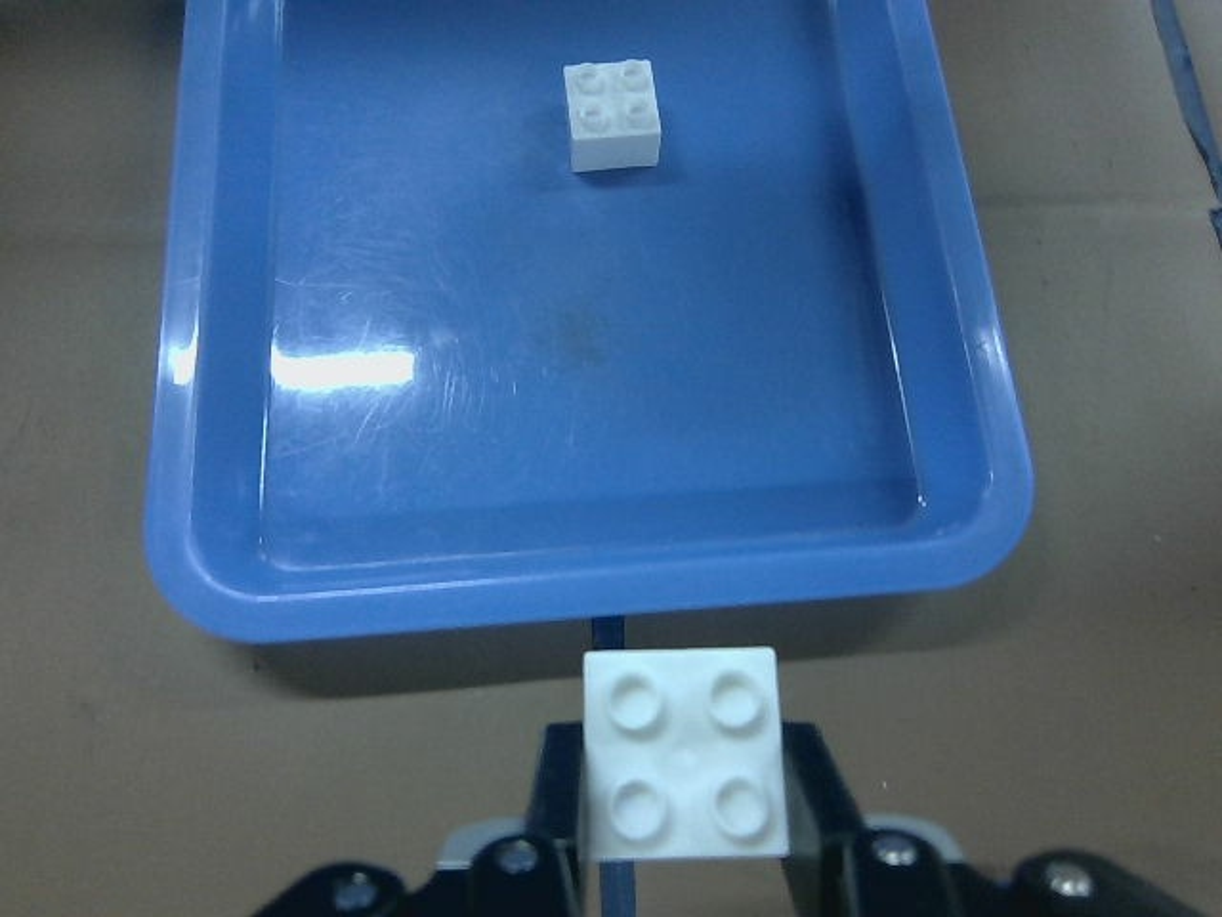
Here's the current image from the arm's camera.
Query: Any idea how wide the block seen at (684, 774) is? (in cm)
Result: 3.1
